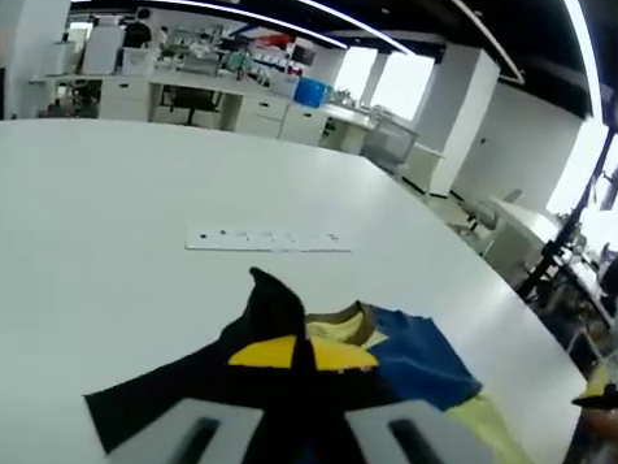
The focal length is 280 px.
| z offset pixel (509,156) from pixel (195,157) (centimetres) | 314.7 |
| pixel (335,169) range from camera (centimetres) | 87.5 |
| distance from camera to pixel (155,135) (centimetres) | 65.5 |
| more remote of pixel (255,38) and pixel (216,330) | pixel (255,38) |
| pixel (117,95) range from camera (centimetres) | 149.7 |
